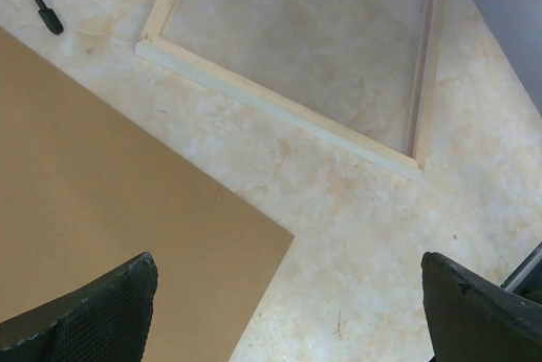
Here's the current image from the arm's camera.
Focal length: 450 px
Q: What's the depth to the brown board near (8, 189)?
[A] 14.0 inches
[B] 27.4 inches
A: [A]
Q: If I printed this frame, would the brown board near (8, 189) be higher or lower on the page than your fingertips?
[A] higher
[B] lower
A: [A]
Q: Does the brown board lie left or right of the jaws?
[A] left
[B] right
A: [A]
